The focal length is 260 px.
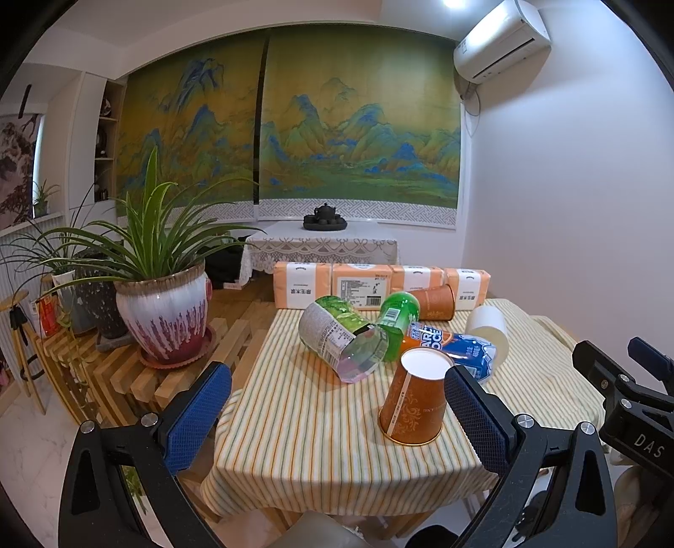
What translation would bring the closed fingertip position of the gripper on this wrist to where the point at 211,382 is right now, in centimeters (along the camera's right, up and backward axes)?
(-4.9, -0.3, 4.3)

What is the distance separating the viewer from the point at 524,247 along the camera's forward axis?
3.670 ft

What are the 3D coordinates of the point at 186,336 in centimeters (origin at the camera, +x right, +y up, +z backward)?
(-21.8, -7.2, -32.2)

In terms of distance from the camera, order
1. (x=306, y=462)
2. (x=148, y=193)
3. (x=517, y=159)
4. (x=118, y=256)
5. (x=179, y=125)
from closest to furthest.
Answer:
(x=306, y=462), (x=148, y=193), (x=118, y=256), (x=517, y=159), (x=179, y=125)

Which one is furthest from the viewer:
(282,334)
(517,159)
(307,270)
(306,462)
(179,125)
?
(179,125)

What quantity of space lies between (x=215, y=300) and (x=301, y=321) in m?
1.093

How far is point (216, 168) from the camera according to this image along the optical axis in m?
1.624

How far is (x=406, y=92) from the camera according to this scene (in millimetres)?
1437

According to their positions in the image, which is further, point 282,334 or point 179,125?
point 179,125

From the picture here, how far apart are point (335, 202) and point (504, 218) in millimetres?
1135

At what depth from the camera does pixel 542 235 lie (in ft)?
3.167

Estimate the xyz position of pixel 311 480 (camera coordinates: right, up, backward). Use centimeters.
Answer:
(-2.3, -17.0, -18.0)

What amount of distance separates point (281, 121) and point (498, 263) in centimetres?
173.0

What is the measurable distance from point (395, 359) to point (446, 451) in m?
0.150

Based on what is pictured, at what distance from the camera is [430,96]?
143.8 cm

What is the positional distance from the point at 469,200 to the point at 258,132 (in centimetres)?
162.4

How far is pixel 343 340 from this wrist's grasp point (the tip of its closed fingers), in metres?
0.155

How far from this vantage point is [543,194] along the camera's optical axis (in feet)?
3.000

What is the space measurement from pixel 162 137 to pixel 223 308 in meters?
1.622

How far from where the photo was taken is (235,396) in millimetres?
278

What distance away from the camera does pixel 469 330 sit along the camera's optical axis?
0.324m

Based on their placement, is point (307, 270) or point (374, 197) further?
point (374, 197)

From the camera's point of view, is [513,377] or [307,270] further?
[307,270]

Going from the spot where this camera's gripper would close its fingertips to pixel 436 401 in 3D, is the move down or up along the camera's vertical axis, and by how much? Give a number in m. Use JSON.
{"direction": "down", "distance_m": 0.068}

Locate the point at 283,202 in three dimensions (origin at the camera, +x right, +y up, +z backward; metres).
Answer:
(-0.392, 0.601, -1.750)

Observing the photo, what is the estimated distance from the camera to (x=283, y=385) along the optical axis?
29.9 cm

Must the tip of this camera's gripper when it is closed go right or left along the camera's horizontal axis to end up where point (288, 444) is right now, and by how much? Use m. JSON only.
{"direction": "left", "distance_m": 0.049}
